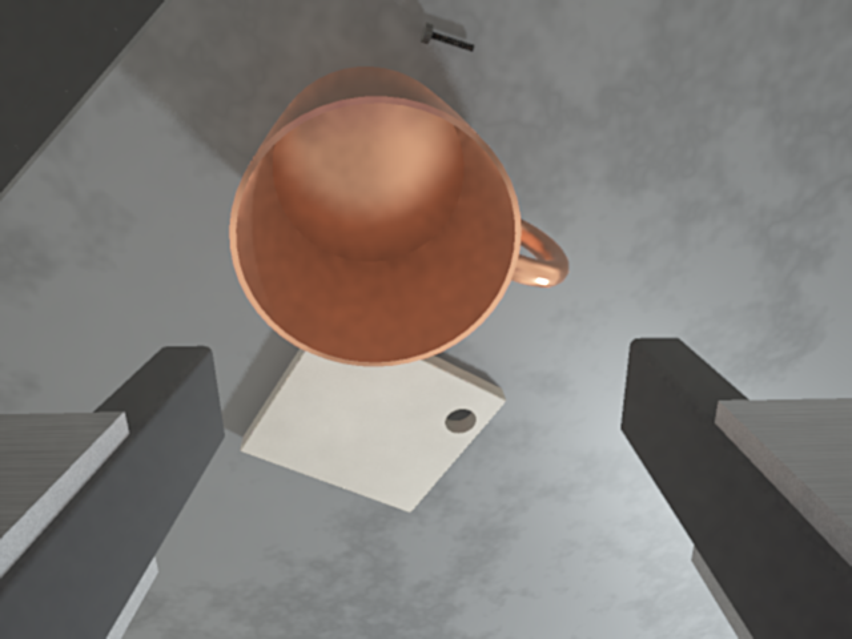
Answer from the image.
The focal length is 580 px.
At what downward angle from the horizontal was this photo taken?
59°.
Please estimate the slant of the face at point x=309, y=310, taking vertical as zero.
2°.
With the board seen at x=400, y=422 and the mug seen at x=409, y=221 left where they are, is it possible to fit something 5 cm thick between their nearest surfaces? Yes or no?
No.
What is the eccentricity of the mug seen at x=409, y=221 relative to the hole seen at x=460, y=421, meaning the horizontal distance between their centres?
14 cm.
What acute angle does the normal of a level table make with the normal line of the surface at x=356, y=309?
88°.
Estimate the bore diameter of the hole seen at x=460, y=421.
2 cm.
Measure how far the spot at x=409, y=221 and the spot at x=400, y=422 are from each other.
11 cm.
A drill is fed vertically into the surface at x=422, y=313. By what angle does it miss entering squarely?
88°.
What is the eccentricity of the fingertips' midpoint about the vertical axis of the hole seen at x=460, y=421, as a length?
13 cm.
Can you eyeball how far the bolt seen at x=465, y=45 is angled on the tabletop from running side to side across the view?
17°.
